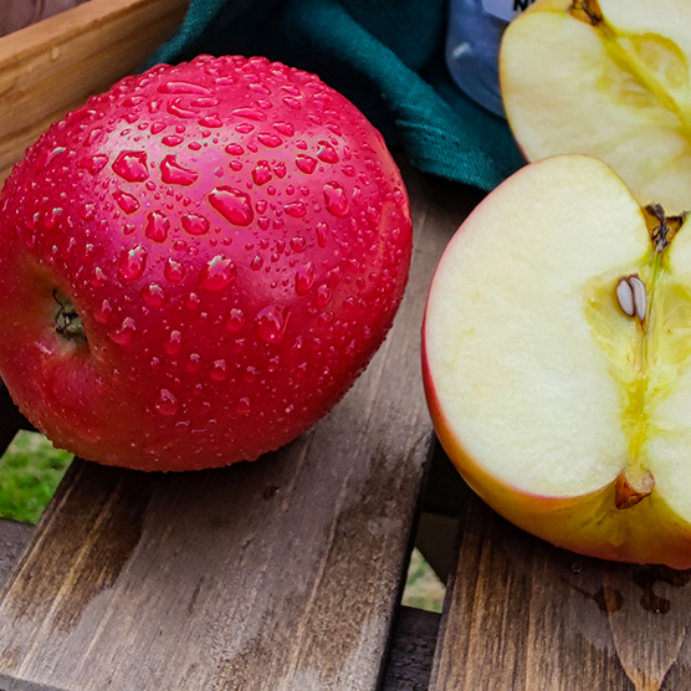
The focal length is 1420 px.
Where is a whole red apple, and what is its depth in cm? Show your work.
Position in the image: (195, 265)
Endpoints: (13, 395), (378, 134)
Size in the image = sqrt((378 - 13)^2 + (395 - 134)^2) = 449 px
Physical size: about 7.4 cm
Depth = focal length * physical size / size in the image = 1420 * 7.4 / 449 = 23.4 cm
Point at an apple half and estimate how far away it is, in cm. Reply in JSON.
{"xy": [639, 368], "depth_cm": 24.2}
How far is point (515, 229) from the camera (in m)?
0.24
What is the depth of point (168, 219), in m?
0.23
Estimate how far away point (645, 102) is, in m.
0.31
